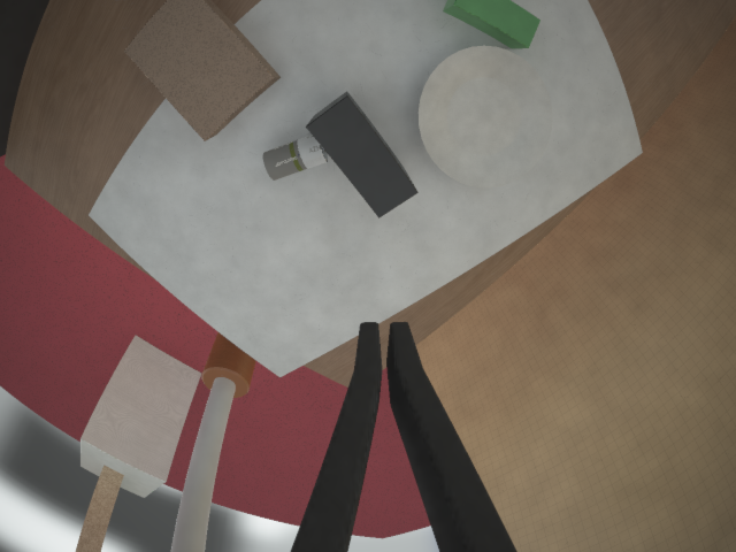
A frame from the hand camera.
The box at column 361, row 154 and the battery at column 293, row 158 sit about 8 cm from each other.
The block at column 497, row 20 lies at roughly 23 cm from the camera.
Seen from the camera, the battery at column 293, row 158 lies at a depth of 31 cm.
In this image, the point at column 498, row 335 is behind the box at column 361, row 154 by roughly 42 cm.
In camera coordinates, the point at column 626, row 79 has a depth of 29 cm.
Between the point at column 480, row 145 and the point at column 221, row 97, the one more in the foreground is the point at column 221, row 97.
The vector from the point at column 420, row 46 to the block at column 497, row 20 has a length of 8 cm.
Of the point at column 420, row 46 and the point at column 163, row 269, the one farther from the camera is the point at column 163, row 269.
